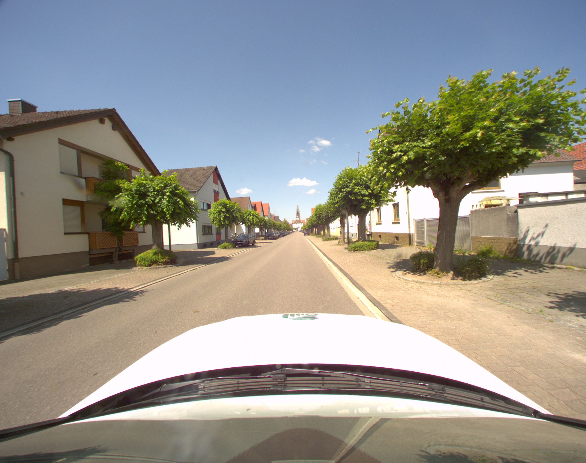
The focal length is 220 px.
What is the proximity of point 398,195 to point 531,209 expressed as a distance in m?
9.05

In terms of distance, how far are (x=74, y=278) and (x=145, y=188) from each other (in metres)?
4.75

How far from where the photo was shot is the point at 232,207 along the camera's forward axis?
904 inches

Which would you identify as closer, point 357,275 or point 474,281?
point 474,281

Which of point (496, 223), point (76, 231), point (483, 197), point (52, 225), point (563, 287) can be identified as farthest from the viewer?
point (483, 197)

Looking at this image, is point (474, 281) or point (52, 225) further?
point (52, 225)

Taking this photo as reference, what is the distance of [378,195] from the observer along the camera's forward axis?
12.4 m

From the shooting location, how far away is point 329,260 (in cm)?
1092

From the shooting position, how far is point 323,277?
7.10 metres

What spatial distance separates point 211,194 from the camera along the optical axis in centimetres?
2769

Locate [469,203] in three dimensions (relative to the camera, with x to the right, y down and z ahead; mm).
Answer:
(10680, -1620, 13578)

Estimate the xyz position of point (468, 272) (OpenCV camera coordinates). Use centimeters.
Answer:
(440, 108, 563)

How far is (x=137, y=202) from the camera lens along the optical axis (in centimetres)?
1016

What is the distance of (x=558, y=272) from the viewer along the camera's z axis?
18.0 feet

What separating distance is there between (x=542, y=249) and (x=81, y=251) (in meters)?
18.7

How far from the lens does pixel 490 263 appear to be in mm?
7048

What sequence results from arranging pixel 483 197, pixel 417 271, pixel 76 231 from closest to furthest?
pixel 417 271 < pixel 76 231 < pixel 483 197

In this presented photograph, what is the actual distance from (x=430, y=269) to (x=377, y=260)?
10.3 ft

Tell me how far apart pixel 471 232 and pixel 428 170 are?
5.67 metres

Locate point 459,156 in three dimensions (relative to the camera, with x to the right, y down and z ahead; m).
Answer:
(3.32, -1.50, 4.50)

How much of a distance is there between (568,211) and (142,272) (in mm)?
14726

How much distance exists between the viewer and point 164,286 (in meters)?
6.80

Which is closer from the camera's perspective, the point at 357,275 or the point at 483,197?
the point at 357,275
